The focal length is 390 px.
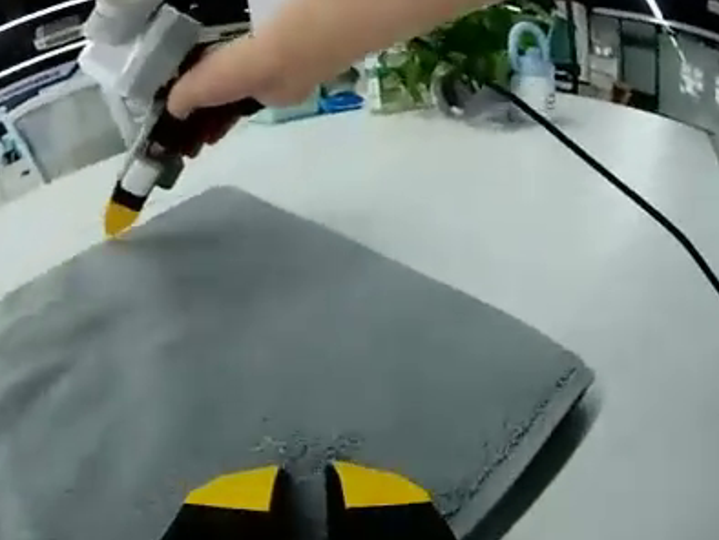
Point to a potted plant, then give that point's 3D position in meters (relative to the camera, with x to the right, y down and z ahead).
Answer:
(464, 48), at (0.214, -0.433, 0.651)

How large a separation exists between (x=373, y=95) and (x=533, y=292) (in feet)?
2.379

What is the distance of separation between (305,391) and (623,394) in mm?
133

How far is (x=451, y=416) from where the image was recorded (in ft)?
0.385

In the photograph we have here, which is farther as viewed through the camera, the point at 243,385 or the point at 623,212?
the point at 623,212

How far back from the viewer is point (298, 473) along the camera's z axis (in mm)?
106

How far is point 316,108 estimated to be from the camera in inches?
34.42

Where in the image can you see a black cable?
[674, 232]

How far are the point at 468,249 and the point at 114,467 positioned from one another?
23.1 centimetres

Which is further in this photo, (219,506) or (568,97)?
(568,97)

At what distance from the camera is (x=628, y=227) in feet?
0.892

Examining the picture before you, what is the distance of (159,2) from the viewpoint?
17.2cm

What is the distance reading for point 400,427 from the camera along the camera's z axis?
0.382 feet

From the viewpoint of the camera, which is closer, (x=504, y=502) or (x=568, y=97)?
(x=504, y=502)

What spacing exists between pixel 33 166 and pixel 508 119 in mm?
1386

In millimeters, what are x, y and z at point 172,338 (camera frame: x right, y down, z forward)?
(-87, 31, 163)

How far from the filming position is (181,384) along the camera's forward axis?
139 mm

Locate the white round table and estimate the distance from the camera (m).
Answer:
(537, 230), 0.269 m

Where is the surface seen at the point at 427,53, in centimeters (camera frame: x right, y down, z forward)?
(14.7, -43.7, 69.0)

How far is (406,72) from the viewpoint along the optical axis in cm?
73.2
